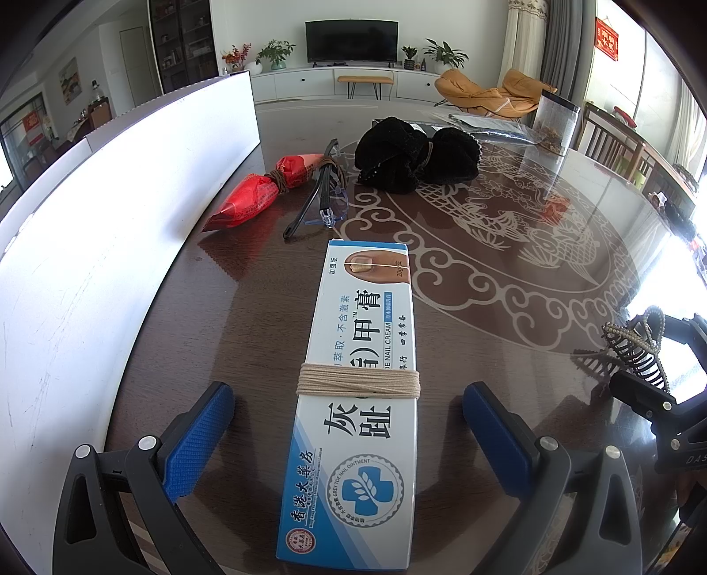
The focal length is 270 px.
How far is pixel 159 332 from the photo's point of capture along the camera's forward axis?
5.29 inches

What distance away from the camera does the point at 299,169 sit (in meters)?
0.193

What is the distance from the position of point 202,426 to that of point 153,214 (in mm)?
137

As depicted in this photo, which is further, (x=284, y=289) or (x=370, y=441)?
(x=284, y=289)

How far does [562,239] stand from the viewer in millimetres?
184

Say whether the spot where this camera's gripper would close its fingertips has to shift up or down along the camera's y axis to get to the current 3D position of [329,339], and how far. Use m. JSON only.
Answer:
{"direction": "up", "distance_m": 0.022}

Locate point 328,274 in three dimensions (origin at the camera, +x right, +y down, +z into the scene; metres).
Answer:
(-0.008, -0.015, 0.125)

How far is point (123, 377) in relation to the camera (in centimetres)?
11.6

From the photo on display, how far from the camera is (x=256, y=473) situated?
0.095 meters

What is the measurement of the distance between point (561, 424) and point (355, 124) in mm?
401

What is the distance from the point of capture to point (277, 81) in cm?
196.2

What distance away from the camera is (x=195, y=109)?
0.146 m

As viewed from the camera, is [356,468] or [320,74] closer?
[356,468]

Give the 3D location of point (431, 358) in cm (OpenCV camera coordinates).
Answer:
(4.1, 2.5, 12.6)

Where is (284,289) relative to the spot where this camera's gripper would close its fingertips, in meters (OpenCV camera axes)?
(-0.035, -0.044, 0.020)

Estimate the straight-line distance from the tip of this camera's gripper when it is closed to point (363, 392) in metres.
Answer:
0.041

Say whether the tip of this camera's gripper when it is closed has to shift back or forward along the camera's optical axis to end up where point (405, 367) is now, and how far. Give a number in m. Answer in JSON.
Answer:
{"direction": "back", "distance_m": 0.034}

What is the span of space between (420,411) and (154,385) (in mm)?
136

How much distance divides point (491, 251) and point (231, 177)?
0.805ft

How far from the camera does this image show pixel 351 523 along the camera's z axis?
0.207ft

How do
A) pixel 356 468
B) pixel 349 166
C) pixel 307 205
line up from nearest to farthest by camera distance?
pixel 356 468, pixel 307 205, pixel 349 166

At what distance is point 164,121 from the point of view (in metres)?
0.118

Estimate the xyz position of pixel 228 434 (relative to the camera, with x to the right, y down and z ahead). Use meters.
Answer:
(-0.053, 0.057, 0.105)

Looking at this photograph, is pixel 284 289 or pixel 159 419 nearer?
pixel 159 419

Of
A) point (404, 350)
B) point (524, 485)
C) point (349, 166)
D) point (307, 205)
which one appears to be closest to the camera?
point (524, 485)

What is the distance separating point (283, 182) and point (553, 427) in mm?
242

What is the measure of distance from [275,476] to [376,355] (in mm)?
67
